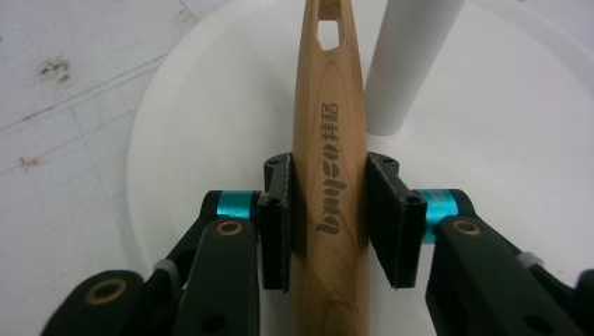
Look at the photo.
Quick sanity check: the surface at (482, 44) more than 0.2 m out from the camera? (Y/N) N.
please estimate depth for the wooden handle at (329, 175)
In meters, please. No need to be exact. Leave out the unit. 0.08
Give me the range from the camera to the surface at (159, 42). In meters, please. No need to be exact. Leave out the unit. 0.17
How far into the scene is the surface at (308, 230), counting from the camera (meters)? No need to be exact. Leave out the unit. 0.08
Please estimate how far the wooden handle at (329, 175) lies from the surface at (159, 42). In meters, please. No need to be exact. Leave out the unit. 0.14
